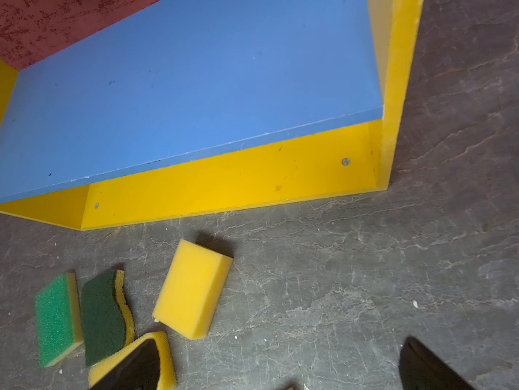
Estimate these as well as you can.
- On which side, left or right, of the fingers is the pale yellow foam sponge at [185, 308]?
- left
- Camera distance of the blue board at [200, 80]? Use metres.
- 0.225 metres
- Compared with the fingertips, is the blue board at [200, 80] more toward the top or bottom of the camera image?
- top
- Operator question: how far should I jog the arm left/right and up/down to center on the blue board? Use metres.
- left: 0.070 metres / up: 0.090 metres
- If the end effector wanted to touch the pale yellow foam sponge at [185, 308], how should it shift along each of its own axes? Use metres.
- left: 0.110 metres / down: 0.139 metres / forward: 0.158 metres
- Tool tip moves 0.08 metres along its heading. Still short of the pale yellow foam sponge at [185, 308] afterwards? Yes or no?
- yes
